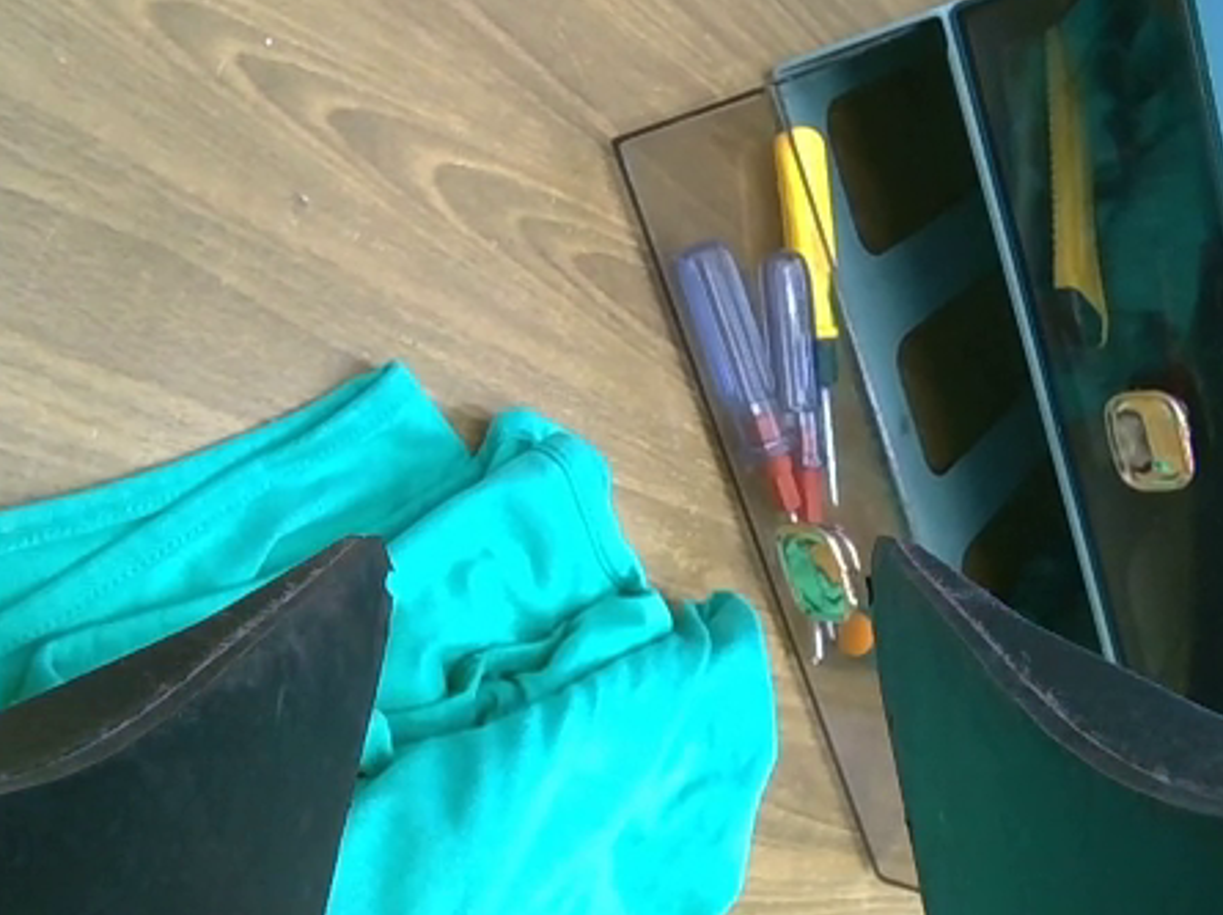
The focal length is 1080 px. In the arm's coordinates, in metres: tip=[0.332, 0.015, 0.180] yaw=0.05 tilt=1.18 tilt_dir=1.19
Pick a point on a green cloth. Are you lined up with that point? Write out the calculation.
Green cloth: at (573, 740)
Where the gripper would land if lowered straight down: (182, 558)
Gap right in the image ≈ 0.082 m
Gap up in the image ≈ -0.047 m
Image right, in the arm's axes = (cos(yaw), sin(yaw)) = (cos(0.05), sin(0.05)) = (0.999, 0.050)
Image up, in the arm's axes = (-sin(yaw), cos(yaw)) = (-0.050, 0.999)
Move = gap right × image right + gap up × image up = 0.082 × (0.999, 0.050) + (-0.047) × (-0.050, 0.999) = (0.084, -0.043) m
New position = tip + move = (0.332, 0.015) + (0.084, -0.043) = (0.416, -0.028) m
Length of the move = √(0.084² + (-0.043)²) = 0.094 m
Lined up (within 0.02 m)? 0.094 ≥ 0.02, so no
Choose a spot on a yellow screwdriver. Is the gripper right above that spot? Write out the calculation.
Yellow screwdriver: at (801, 149)
Where the gripper would land if lowered straight down: (182, 558)
Gap right in the image ≈ 0.225 m
Gap up in the image ≈ 0.160 m
Image right, in the arm's axes = (cos(yaw), sin(yaw)) = (cos(0.05), sin(0.05)) = (0.999, 0.050)
Image up, in the arm's axes = (-sin(yaw), cos(yaw)) = (-0.050, 0.999)
Move = gap right × image right + gap up × image up = 0.225 × (0.999, 0.050) + 0.160 × (-0.050, 0.999) = (0.217, 0.171) m
New position = tip + move = (0.332, 0.015) + (0.217, 0.171) = (0.549, 0.186) m
Length of the move = √(0.217² + 0.171²) = 0.276 m
Lined up (within 0.02 m)? 0.276 ≥ 0.02, so no
